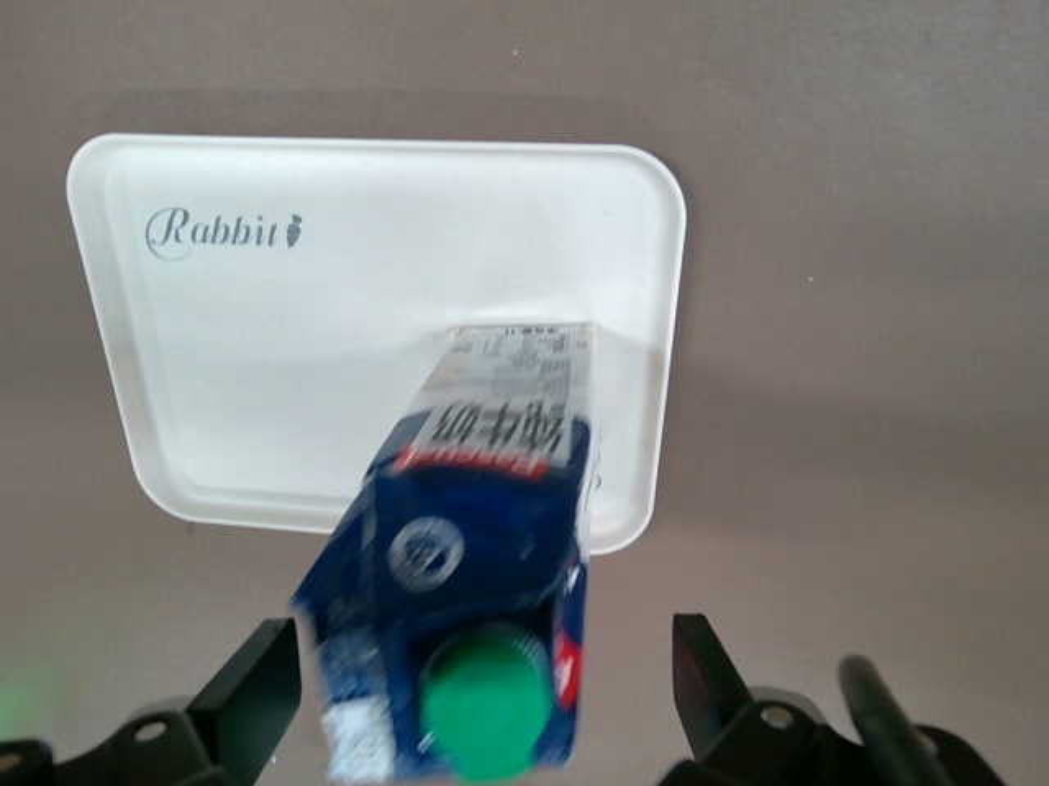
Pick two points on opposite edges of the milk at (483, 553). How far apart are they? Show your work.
Actual size ≈ 6.8 cm
Edge pixels: (325, 548), (582, 557)
Size in the image = √((582 − 325)² + (557 − 548)²) = 257 px
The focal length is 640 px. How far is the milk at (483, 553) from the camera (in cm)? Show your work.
Distance = focal length × actual size ÷ size in the image = 640 × 6.8 ÷ 257 = 16.9 cm
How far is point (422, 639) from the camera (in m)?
0.150
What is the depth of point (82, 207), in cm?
31.7
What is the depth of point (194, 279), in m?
0.333
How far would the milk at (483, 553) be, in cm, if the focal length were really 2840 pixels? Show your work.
Distance = focal length × actual size ÷ size in the image = 2840 × 6.8 ÷ 257 = 75.1 cm
